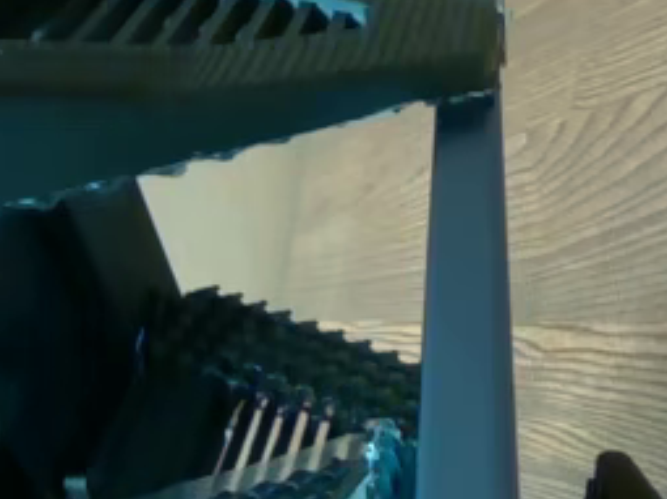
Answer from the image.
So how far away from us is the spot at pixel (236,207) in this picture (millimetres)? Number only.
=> 990
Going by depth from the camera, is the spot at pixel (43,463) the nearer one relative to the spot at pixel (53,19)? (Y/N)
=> N.
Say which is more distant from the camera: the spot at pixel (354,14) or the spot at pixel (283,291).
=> spot at pixel (283,291)
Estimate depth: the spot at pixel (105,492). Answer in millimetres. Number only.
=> 167
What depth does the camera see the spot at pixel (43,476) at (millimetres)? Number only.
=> 164
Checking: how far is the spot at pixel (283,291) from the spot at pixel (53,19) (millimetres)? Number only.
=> 848
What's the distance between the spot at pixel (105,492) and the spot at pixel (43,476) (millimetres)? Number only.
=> 11
